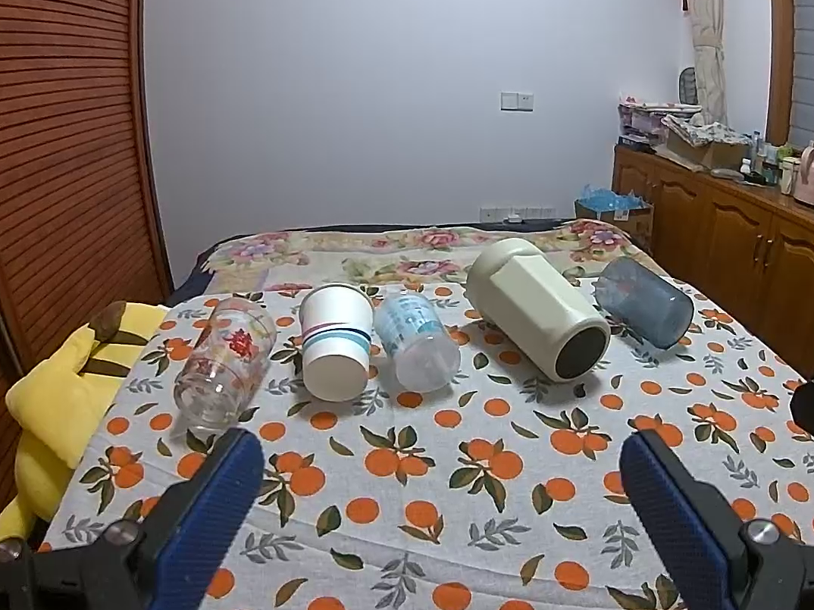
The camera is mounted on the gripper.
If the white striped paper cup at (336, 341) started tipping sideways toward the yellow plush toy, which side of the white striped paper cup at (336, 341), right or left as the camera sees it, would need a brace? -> left
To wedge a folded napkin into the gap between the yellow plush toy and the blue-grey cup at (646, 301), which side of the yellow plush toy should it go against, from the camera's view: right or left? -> right
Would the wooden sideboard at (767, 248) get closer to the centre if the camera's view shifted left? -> no
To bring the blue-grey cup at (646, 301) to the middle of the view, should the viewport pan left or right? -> right
